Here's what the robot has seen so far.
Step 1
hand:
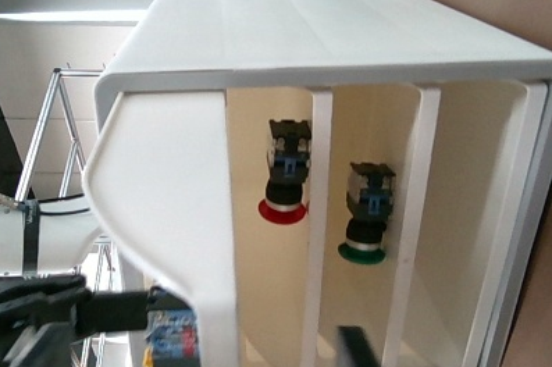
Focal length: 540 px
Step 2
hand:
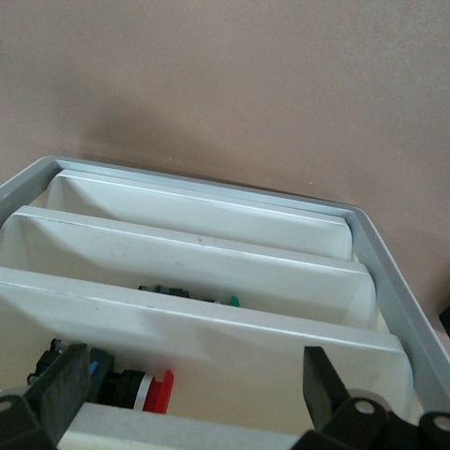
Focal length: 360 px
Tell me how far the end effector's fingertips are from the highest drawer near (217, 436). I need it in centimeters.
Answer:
3 cm
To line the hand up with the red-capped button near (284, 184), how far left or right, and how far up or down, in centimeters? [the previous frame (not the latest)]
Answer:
5 cm to the right, then 2 cm up
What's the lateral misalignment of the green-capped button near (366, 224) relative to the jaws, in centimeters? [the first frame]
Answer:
11 cm to the right
